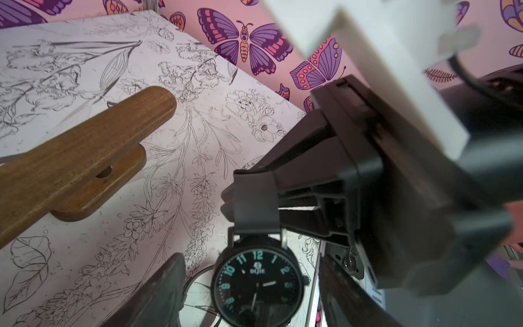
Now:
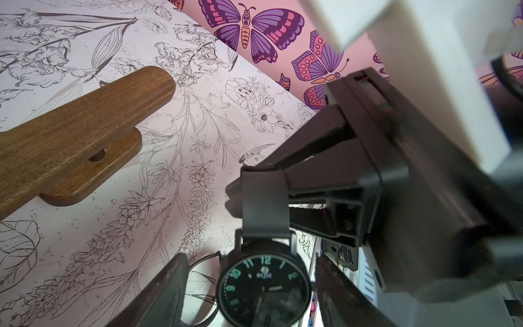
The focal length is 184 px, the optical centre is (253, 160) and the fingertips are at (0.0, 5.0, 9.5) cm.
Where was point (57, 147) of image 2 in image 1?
[66, 166]
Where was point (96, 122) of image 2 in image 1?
[103, 142]
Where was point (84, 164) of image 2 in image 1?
[92, 181]
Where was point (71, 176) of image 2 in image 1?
[80, 193]
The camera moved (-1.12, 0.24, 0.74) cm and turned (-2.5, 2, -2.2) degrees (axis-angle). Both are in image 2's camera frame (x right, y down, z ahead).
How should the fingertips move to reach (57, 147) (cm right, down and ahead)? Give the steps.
Match in image 1: (66, 166)
Lens distortion: small
With the camera's turn undone = (66, 166) rotated by (2.5, -2, 2.2) degrees = (52, 150)
Disparity in x = 52 - 57 = -5 px, too small to triangulate
Depth ≈ 17.0 cm
Right of the camera = (x - centre x) · depth / focal length = (57 - 253) · 17.0 / 184 = -18.1 cm
Down from the camera = (y - centre y) · depth / focal length = (147 - 160) · 17.0 / 184 = -1.2 cm
From the fingertips = (right, down, depth) - fingertips = (-18.1, -1.2, 17.0) - (0.0, 5.0, 9.5) = (-18.1, -6.2, 7.5) cm
Would closing now pinch that exact spot? no
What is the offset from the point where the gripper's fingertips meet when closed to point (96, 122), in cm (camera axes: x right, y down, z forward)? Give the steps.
Match in image 1: (103, 142)
Lens distortion: small
With the camera's turn undone = (103, 142) rotated by (2.5, -2, 2.2) degrees = (92, 127)
Disparity in y = 127 - 122 = 5 px, too small to triangulate
Depth ≈ 19.6 cm
Right of the camera ≈ -16.6 cm
Down from the camera ≈ -3.7 cm
From the fingertips = (right, down, depth) - fingertips = (-16.6, -3.7, 19.6) - (0.0, 5.0, 9.5) = (-16.6, -8.7, 10.1) cm
Would closing now pinch that exact spot? no
